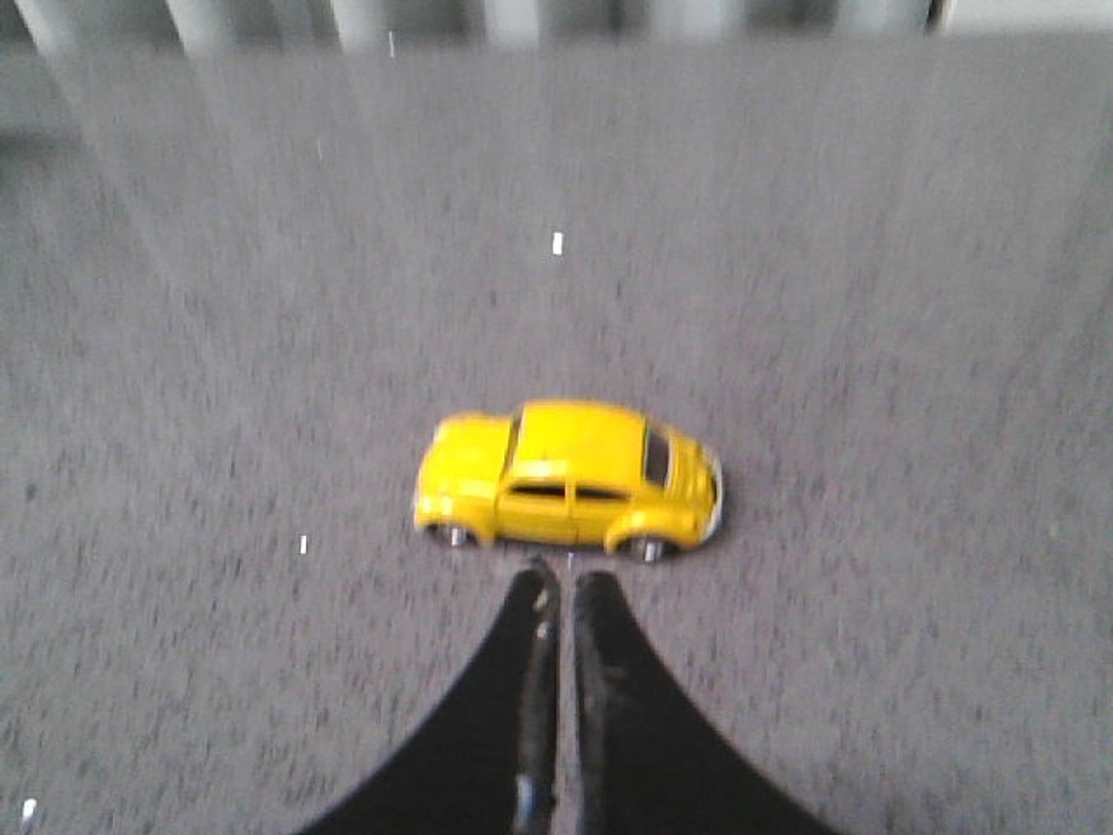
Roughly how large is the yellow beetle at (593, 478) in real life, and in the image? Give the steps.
Physical size ~ 10.8 cm
Edges: (421, 465), (723, 489)
Size in the image = sqrt((723 - 421)**2 + (489 - 465)**2) = 303 px
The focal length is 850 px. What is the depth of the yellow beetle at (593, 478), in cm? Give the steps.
Depth = focal length * physical size / size in the image = 850 * 10.8 / 303 = 30.3 cm
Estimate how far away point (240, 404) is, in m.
0.365
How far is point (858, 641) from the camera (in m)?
0.272
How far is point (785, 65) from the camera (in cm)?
53.7
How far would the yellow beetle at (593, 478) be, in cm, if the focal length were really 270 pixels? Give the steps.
Depth = focal length * physical size / size in the image = 270 * 10.8 / 303 = 9.6 cm
